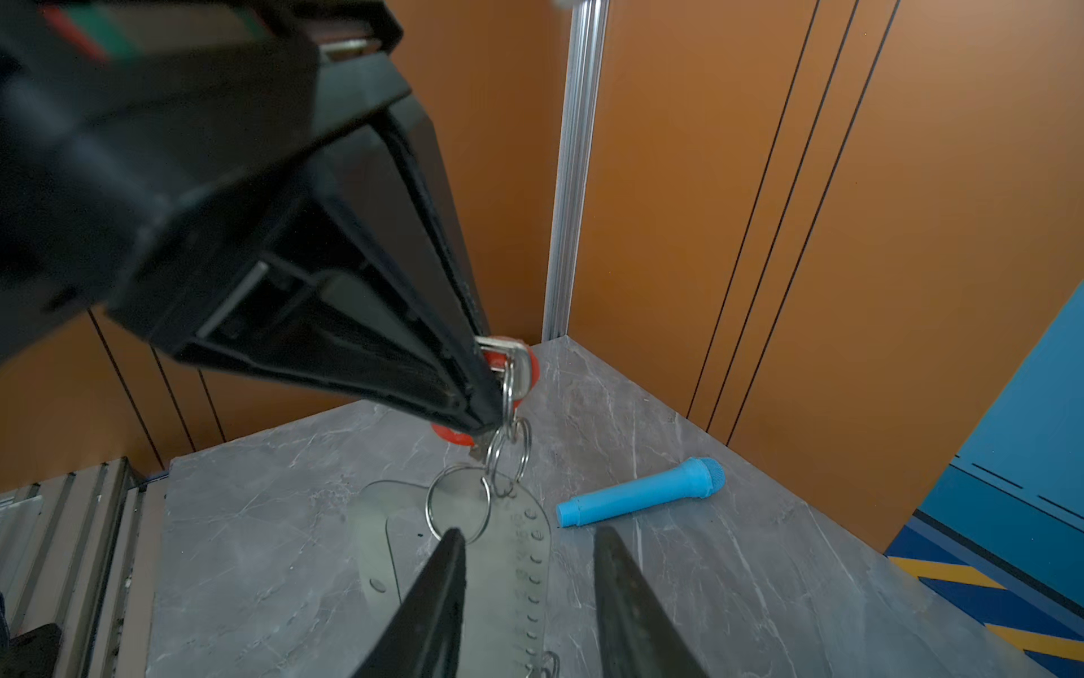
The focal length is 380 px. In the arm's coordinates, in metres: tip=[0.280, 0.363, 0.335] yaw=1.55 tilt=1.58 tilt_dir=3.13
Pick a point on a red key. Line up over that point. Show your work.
Red key: at (523, 363)
Spot straight below the gripper: below the picture
Gap right in the picture ≈ -0.003 m
Gap up in the picture ≈ 0.029 m
Picture right, in the arm's axes = (cos(yaw), sin(yaw)) = (cos(1.55), sin(1.55)) = (0.021, 1.000)
Picture up, in the arm's axes = (-sin(yaw), cos(yaw)) = (-1.000, 0.021)
Move = gap right × picture right + gap up × picture up = -0.003 × (0.021, 1.000) + 0.029 × (-1.000, 0.021) = (-0.029, -0.002) m
Target = tip + move = (0.280, 0.363) + (-0.029, -0.002) = (0.251, 0.361) m
Distance to move = √((-0.029)² + (-0.002)²) = 0.029 m
Lined up already (within 0.02 m)? 0.029 ≥ 0.02, so no
